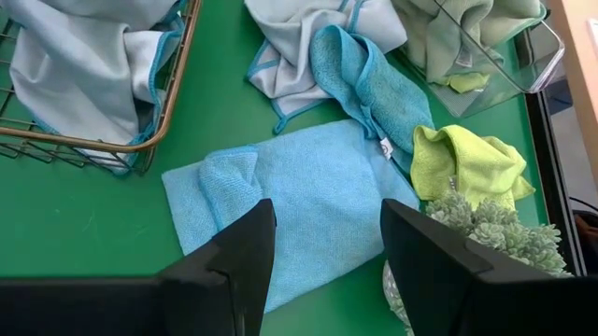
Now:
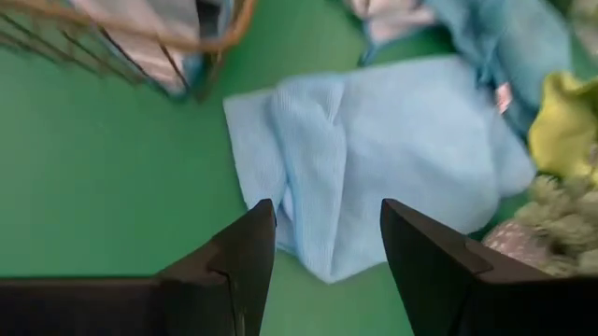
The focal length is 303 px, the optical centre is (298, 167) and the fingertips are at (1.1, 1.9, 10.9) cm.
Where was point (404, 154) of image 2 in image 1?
[310, 201]
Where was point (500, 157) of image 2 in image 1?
[391, 192]
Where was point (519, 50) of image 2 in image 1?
[389, 113]
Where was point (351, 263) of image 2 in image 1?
[279, 294]
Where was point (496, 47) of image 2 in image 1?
[371, 112]
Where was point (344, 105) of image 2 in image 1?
[258, 167]
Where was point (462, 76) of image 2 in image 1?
[354, 134]
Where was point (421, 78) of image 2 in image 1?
[321, 140]
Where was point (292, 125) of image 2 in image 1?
[218, 188]
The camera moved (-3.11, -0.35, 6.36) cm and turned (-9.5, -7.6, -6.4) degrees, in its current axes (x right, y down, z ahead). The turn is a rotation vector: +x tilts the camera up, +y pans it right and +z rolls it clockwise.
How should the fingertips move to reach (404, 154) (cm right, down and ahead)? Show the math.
Same point in image 1: (310, 201)
Lens distortion: small
Corrected for the turn = (310, 201) rotated by (9.5, 7.6, 6.4) degrees = (349, 154)
Parallax in x = 349 - 404 = -55 px
Pixels from centre = 349 - 298 = 51 px
Depth = (focal length * move right - pixels from centre * move ahead) / parallax = (303 * (-3.11) - 51 * 6.36) / (-55) = (-942.33 - 324.36) / (-55) = -1266.69 / (-55) = 23.0 cm
Right of the camera = (x - centre x) * depth / focal length = (404 - 298) * 23.0 / 303 = 8.0 cm
Down from the camera = (y - centre y) * depth / focal length = (154 - 167) * 23.0 / 303 = -1.0 cm
From the fingertips = (right, down, depth) - fingertips = (8.0, -1.0, 23.0) - (1.1, 1.9, 10.9) = (6.9, -2.9, 12.1) cm
Is that point where the fingertips would close? no
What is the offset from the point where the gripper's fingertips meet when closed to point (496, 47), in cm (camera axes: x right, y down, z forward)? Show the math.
Same point in image 1: (371, 112)
Lens distortion: small
Corrected for the turn = (371, 112) rotated by (9.5, 7.6, 6.4) degrees = (429, 66)
Parallax in x = 429 - 496 = -67 px
Pixels from centre = 429 - 298 = 131 px
Depth = (focal length * move right - pixels from centre * move ahead) / parallax = (303 * (-3.11) - 131 * 6.36) / (-67) = (-942.33 - 833.16) / (-67) = -1775.49 / (-67) = 26.5 cm
Right of the camera ~ 17.5 cm
Down from the camera ~ -10.8 cm
From the fingertips = (right, down, depth) - fingertips = (17.5, -10.8, 26.5) - (1.1, 1.9, 10.9) = (16.4, -12.7, 15.6) cm
Is that point where the fingertips would close? no
